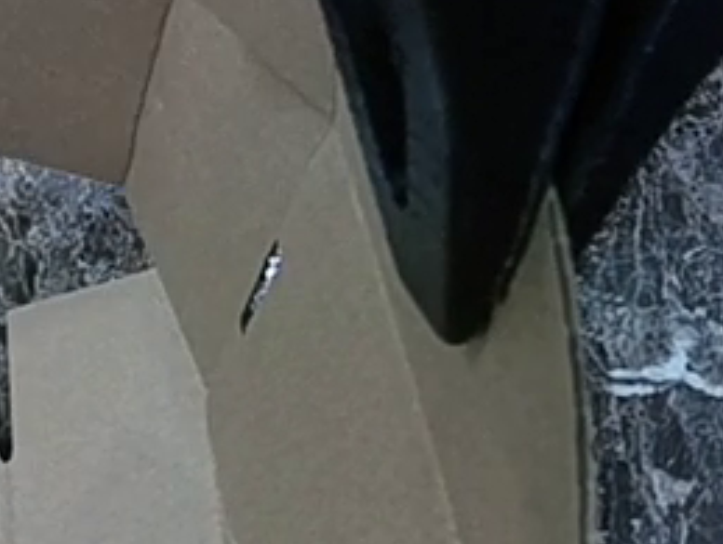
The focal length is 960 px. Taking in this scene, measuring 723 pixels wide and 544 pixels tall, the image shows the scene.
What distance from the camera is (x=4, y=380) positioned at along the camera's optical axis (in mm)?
260

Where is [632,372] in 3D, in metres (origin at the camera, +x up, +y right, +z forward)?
(-0.032, 0.086, 0.293)

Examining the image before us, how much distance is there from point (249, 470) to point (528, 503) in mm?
142

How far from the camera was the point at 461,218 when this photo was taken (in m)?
0.077

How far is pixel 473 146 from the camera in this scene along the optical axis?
0.069m

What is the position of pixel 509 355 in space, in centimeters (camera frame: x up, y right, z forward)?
(-0.8, 1.5, 9.3)

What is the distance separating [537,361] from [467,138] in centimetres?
2.8

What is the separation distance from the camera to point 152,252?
0.899 feet

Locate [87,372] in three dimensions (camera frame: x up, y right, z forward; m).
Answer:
(-0.027, -0.077, 0.262)

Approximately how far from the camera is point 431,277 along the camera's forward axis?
0.087 meters

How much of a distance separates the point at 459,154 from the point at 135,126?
0.639 feet

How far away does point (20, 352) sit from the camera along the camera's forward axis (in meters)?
0.262

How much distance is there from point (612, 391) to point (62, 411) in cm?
16.5

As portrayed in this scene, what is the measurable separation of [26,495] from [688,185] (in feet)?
0.792

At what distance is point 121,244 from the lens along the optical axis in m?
0.284

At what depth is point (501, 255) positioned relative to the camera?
82 mm

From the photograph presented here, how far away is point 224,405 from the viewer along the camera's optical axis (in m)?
0.242
